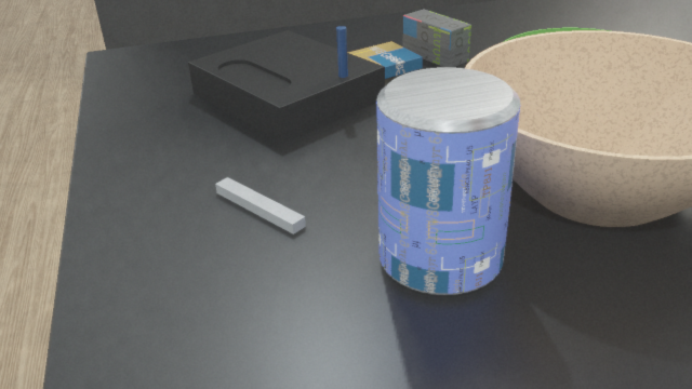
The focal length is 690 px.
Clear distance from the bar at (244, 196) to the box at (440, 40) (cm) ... 27 centimetres
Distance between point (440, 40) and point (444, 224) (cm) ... 34 centimetres
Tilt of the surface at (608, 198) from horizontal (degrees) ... 59 degrees
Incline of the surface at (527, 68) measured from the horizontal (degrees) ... 66 degrees
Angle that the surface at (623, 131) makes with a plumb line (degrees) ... 42 degrees
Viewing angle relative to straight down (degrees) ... 57 degrees
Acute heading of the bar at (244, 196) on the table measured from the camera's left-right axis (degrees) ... 42 degrees
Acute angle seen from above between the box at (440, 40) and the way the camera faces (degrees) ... 36 degrees
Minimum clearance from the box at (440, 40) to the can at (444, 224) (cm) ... 26 centimetres
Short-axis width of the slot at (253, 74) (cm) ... 3 centimetres
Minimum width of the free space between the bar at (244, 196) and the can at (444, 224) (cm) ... 6 centimetres
